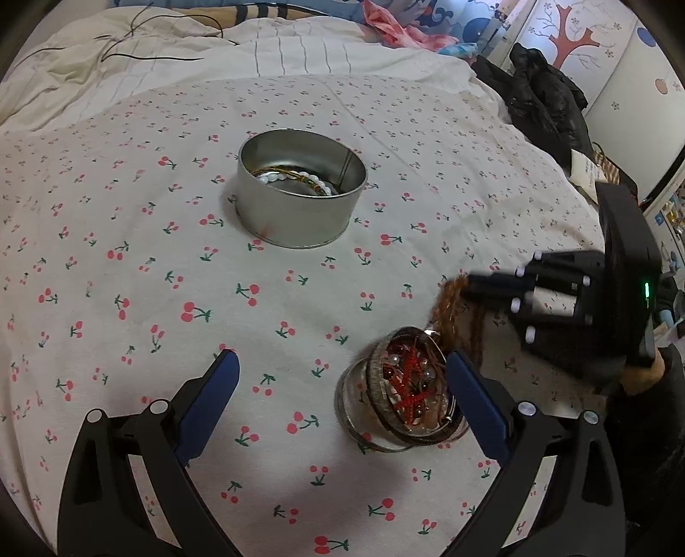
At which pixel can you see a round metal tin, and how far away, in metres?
(299, 223), 0.173 metres

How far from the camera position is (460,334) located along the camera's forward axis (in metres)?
0.190

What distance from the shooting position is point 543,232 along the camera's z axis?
1.078 feet

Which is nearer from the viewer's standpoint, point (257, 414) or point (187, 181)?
point (257, 414)

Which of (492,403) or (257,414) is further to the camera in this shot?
(257,414)

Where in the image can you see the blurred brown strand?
(449, 309)

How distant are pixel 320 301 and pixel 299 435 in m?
0.085

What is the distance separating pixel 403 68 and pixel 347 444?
2.584ft

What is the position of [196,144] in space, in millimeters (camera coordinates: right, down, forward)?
(-146, -137, 213)

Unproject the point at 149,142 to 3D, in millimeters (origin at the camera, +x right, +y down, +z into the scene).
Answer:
(-199, -142, 192)

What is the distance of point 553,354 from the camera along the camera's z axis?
0.124 m

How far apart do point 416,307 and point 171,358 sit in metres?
0.169

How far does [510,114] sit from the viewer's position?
62.6cm

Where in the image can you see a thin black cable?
[165,58]

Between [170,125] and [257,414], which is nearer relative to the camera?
[257,414]

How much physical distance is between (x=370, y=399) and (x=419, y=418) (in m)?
0.037

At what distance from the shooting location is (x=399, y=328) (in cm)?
16.8

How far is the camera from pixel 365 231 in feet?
0.723

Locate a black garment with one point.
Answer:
[540,94]

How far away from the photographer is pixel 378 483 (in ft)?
0.377

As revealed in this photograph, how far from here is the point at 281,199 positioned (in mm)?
157

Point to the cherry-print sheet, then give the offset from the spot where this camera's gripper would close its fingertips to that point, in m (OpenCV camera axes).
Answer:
(128, 257), offset (-0.151, -0.051, 0.013)
